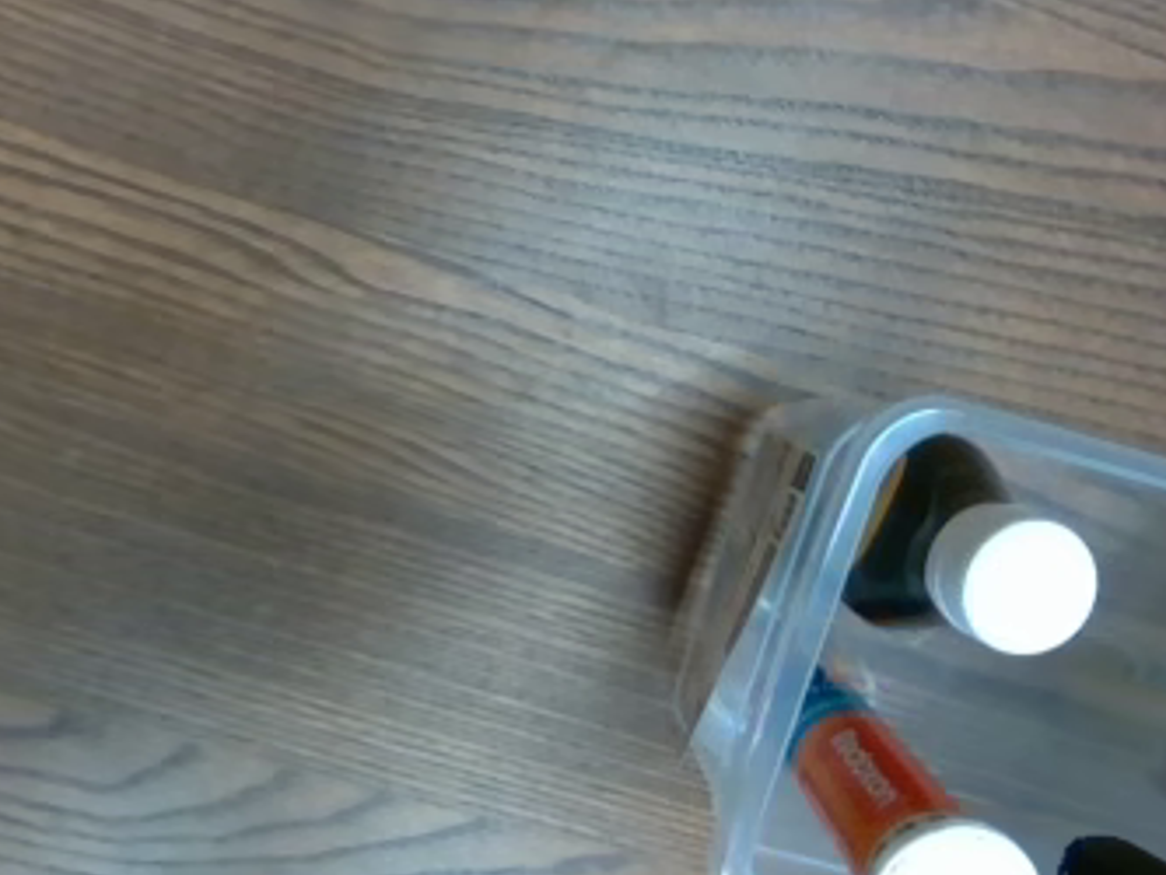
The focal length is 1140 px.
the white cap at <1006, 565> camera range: 23.7cm
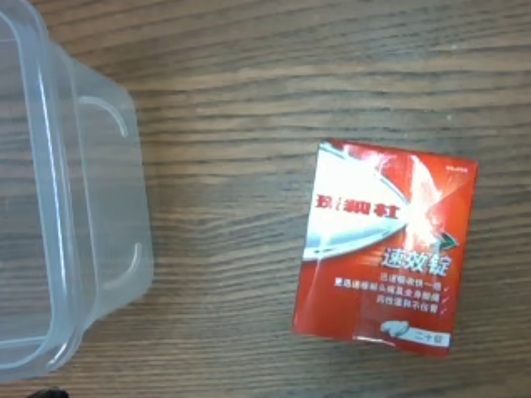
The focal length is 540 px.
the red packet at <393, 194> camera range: 23.6cm
